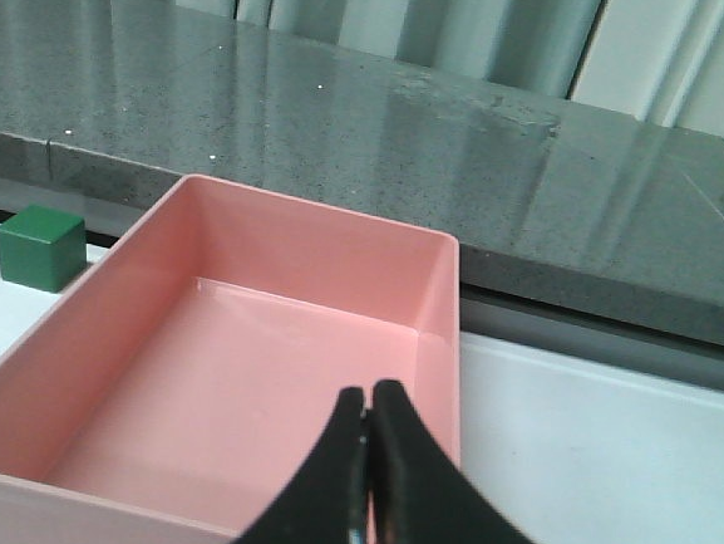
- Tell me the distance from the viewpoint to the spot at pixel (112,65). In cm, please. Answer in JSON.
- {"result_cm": 74.8}
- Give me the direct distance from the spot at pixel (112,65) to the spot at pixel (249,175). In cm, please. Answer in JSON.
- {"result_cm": 30.9}
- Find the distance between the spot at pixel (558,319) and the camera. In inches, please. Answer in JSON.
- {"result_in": 22.8}
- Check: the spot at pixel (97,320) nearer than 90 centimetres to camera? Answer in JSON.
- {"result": true}
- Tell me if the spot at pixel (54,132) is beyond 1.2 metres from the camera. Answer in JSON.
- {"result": false}
